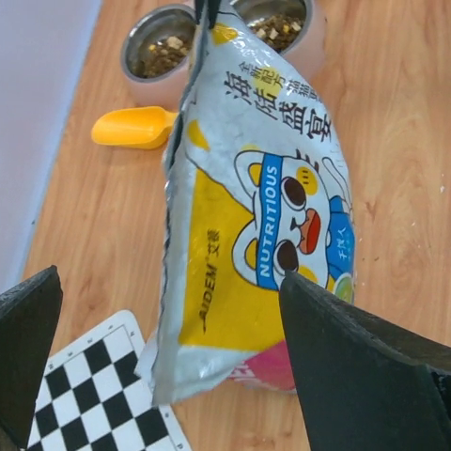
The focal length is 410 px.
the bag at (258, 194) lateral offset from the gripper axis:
Right by 5.9 cm.
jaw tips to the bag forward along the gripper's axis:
11.3 cm.
